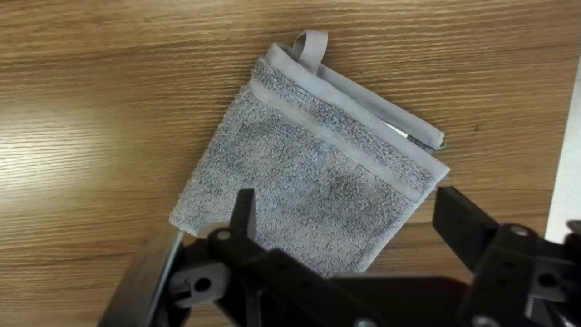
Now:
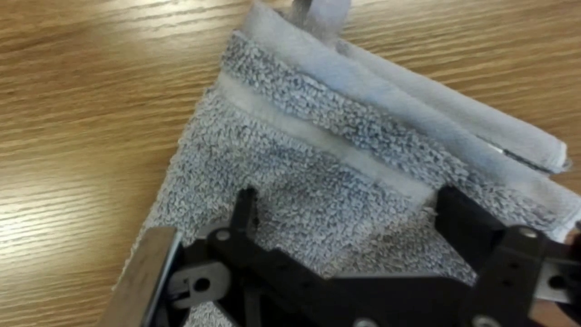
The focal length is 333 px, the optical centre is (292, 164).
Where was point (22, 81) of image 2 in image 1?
[93, 75]
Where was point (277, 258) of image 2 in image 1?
on the gripper
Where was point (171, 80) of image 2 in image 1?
[183, 83]
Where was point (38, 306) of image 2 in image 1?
[96, 210]
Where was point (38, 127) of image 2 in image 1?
[102, 103]
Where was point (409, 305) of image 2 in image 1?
on the gripper
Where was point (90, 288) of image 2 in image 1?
[129, 201]
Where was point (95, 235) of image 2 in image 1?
[133, 170]
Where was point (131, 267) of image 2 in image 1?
on the gripper
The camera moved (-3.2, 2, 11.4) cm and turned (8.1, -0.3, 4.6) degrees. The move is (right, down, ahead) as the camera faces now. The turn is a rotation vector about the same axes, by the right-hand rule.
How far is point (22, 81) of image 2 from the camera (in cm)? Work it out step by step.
In image 1: (93, 75)
Lens distortion: small
With the camera's turn undone = (93, 75) rotated by (-8.1, 0.3, -4.6) degrees = (96, 140)
Parallax in x = 96 - 22 = 74 px
Pixels from centre = 96 - 292 = -196 px
Depth = (focal length · move right - pixels from centre · move ahead) / parallax = (333 · (-3.2) - (-196) · 11.4) / 74 = (-1065.6 - (-2234.4)) / 74 = 1168.8 / 74 = 15.8 cm
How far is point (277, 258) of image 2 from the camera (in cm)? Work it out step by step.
In image 1: it moves with the camera, so can't triangulate
Depth ≈ 9.6 cm
